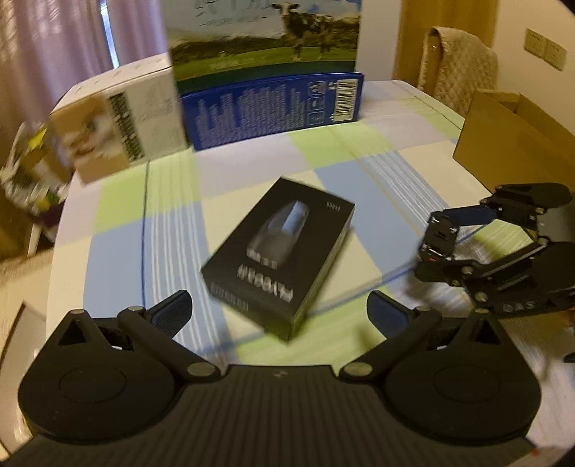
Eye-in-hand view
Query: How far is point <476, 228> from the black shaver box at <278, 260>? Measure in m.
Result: 0.260 m
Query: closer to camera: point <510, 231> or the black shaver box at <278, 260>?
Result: That's the black shaver box at <278, 260>.
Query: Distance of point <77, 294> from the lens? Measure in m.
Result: 0.220 m.
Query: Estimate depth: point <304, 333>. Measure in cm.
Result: Roughly 20.6 cm from the viewpoint.
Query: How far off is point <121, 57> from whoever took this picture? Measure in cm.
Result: Somewhere near 91.2 cm.
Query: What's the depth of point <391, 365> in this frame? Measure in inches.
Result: It's 2.4 in away.
